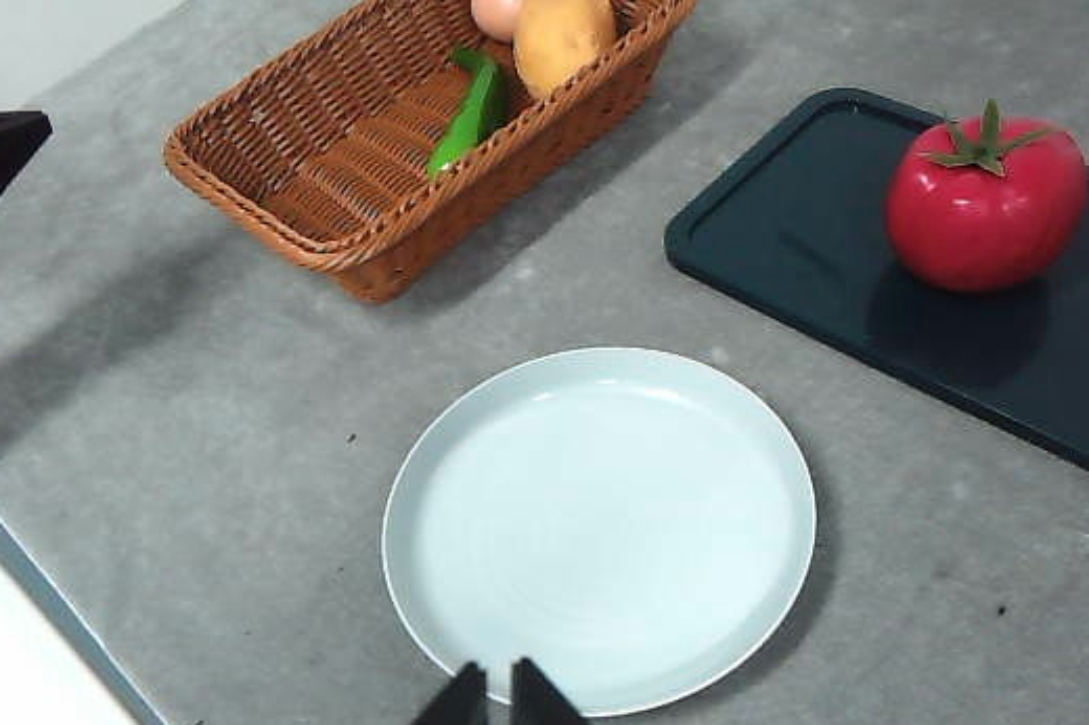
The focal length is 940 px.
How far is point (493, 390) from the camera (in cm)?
45.6
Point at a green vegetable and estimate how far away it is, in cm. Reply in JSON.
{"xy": [484, 105], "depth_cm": 55.0}
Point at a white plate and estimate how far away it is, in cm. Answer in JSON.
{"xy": [599, 518], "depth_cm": 41.6}
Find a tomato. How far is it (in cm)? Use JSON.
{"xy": [987, 195], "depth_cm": 39.8}
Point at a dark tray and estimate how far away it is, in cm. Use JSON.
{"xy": [1043, 357], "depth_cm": 41.6}
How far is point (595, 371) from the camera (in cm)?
45.6
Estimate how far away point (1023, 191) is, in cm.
39.5
